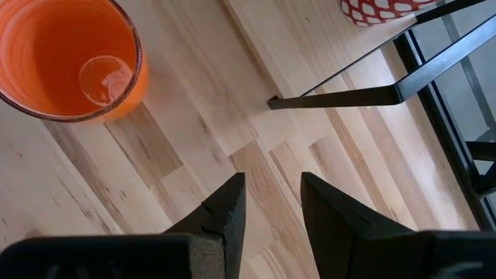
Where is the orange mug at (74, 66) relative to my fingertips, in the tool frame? Left: 174 millimetres / up: 40 millimetres / forward: 141 millimetres.
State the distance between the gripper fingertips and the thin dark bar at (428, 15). About 305 millimetres.
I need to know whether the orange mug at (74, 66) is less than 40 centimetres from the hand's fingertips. Yes.
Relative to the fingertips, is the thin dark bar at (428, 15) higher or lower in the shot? Higher.
